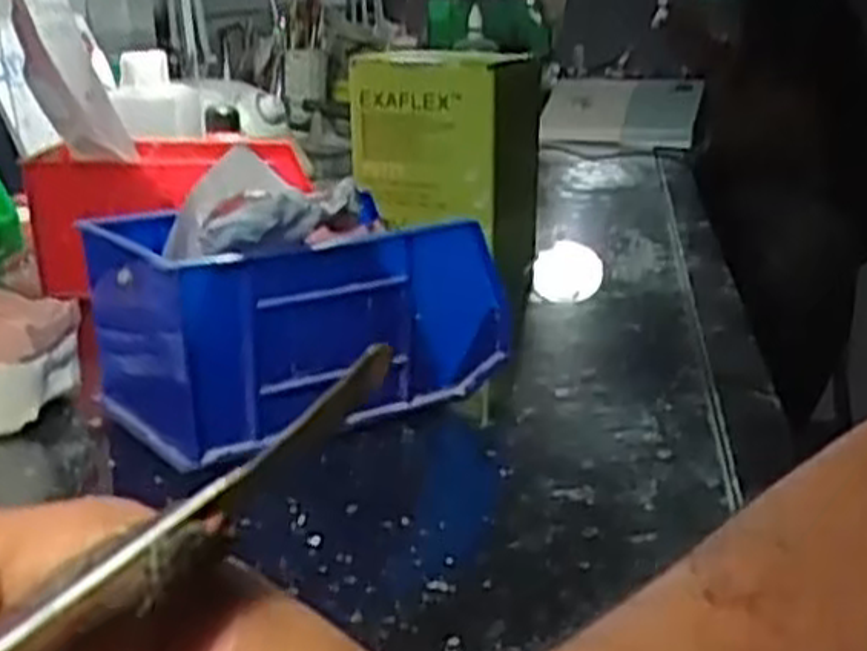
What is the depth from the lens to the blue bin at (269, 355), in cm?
51.5
